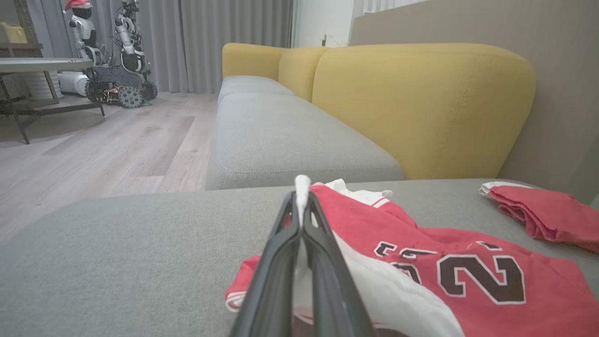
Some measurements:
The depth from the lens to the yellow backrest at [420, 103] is 670 mm.
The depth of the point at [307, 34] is 2501 mm.
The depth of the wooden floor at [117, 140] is 1470 mm.
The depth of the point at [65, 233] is 279 mm.
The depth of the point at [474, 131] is 604 mm.
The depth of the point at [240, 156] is 585 mm.
